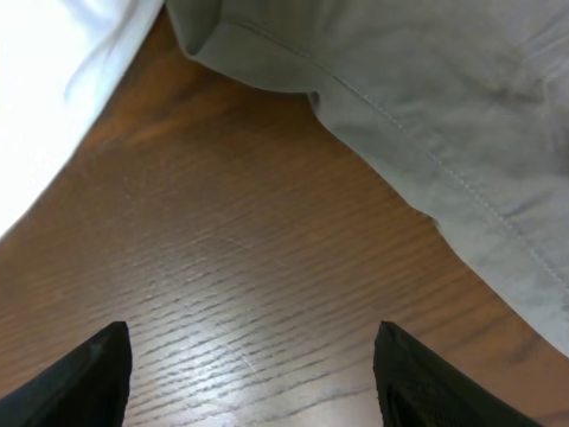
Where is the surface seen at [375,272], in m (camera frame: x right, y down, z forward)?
(0.046, 0.030, 0.203)

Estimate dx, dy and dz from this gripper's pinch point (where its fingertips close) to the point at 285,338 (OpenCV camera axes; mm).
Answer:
(8, 31, 109)

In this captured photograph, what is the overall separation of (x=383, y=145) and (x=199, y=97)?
93mm

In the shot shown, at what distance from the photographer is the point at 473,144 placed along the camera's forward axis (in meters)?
0.196

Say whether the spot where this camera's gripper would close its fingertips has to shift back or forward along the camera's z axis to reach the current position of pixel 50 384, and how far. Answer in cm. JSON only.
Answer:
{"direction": "back", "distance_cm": 3.4}

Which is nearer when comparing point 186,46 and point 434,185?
point 186,46

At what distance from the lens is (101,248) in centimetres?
18.8

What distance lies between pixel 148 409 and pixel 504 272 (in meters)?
0.202

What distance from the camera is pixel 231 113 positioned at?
0.609 feet

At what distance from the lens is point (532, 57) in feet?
0.624

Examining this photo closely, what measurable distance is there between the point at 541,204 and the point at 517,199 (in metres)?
0.012

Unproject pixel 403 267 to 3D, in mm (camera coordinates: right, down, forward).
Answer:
(61, 28, 204)

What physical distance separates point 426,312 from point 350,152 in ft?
0.306

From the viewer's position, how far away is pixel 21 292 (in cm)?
18.7

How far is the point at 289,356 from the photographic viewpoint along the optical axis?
20.5 centimetres

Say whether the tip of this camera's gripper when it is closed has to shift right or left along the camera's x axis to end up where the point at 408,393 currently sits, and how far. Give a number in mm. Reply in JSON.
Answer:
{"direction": "right", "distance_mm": 33}

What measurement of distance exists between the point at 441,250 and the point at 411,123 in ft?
0.218

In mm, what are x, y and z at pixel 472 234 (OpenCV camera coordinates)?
(95, 11, 204)

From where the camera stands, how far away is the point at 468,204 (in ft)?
0.662

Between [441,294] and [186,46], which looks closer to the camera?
[186,46]

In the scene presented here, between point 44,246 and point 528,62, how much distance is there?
0.253 meters

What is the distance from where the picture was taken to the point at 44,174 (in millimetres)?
180

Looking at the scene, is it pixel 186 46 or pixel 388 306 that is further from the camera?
pixel 388 306

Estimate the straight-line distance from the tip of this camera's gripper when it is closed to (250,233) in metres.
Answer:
0.103

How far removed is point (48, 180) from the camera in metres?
0.181
